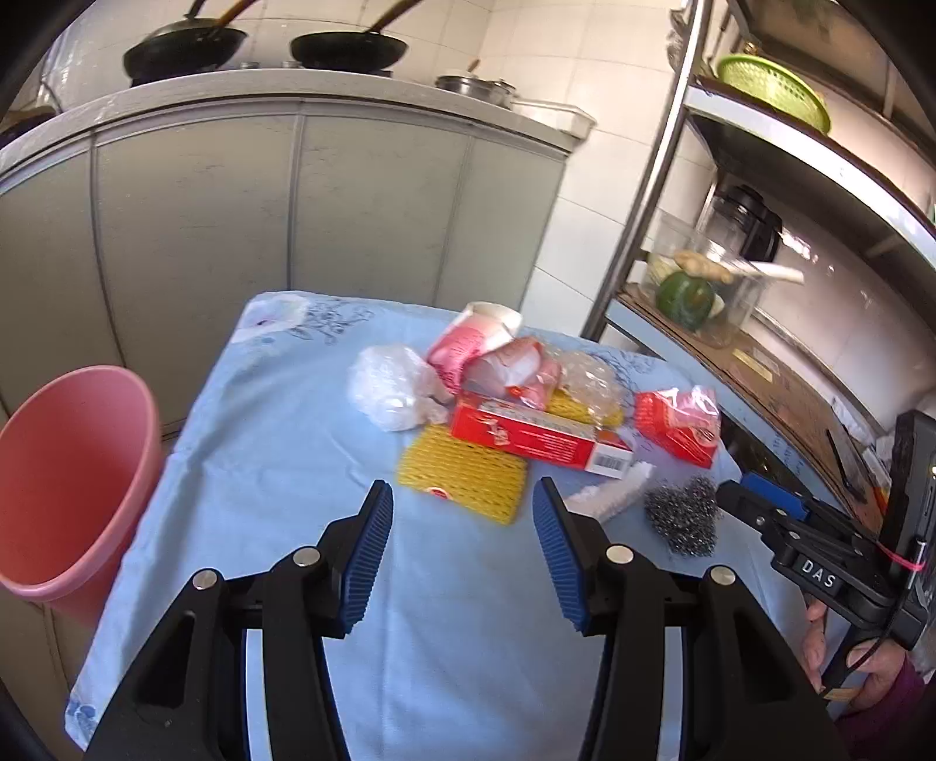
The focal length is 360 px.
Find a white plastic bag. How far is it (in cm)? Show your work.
Position in the image: (391, 384)
Edge pixels: (358, 355), (433, 422)
Apparent size = √((433 − 358)² + (422 − 355)²) = 101 px
Real size ≈ 6.9 cm
Depth = focal length × real size / apparent size = 360 × 6.9 / 101 = 24.6 cm
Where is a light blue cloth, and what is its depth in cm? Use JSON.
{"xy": [463, 659], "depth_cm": 14.9}
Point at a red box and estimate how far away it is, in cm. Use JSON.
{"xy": [525, 432], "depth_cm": 24.8}
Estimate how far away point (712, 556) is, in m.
0.225
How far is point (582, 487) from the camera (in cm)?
25.7
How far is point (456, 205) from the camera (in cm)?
79.9
